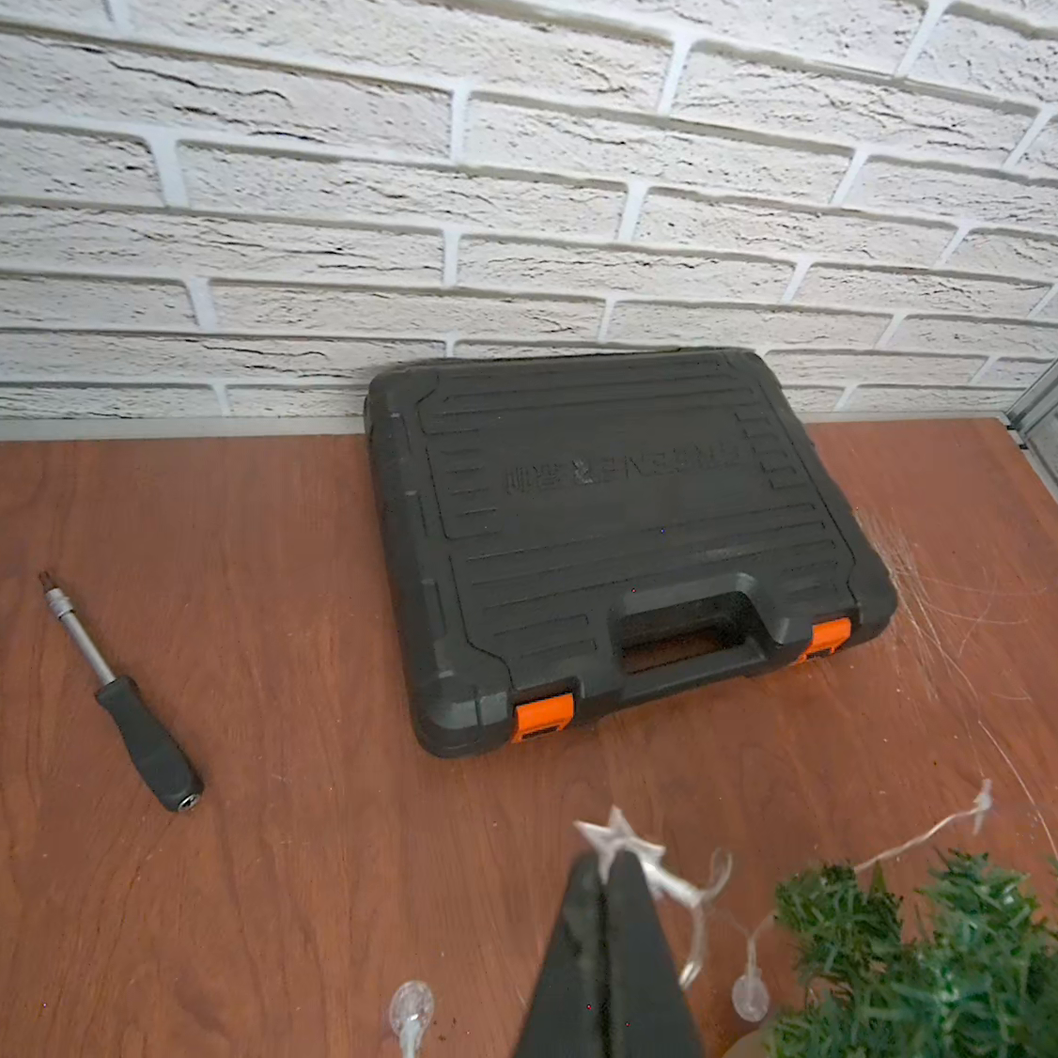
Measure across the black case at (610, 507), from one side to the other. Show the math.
Real size ~ 27.3 cm
Edge pixels: (568, 357), (664, 695)
Size in the image = sqrt((664 - 568)**2 + (695 - 357)**2) = 351 px
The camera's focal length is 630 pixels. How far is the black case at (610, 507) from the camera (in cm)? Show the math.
Distance = focal length * real size / size in the image = 630 * 27.3 / 351 = 49.0 cm
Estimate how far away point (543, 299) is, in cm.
53.1
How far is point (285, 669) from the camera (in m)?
0.430
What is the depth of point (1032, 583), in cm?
64.8
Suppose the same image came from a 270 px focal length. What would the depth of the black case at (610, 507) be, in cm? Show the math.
Distance = focal length * real size / size in the image = 270 * 27.3 / 351 = 21.0 cm
